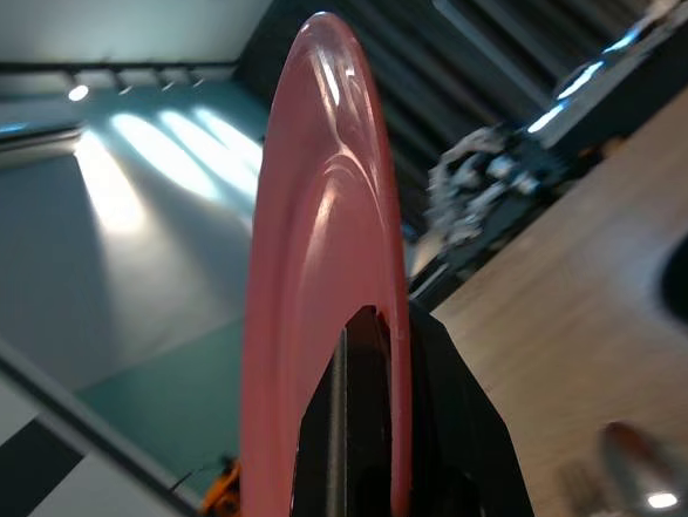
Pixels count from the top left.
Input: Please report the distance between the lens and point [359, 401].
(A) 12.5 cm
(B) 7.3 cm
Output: B
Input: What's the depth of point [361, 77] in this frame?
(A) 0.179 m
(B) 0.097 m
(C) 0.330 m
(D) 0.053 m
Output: B
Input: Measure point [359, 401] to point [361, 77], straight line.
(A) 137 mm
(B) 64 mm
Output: B
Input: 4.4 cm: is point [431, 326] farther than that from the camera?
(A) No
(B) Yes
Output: B
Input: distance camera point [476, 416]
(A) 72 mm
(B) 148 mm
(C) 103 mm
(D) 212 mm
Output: A
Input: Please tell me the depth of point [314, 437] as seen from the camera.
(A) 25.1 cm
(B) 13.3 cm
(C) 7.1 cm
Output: C
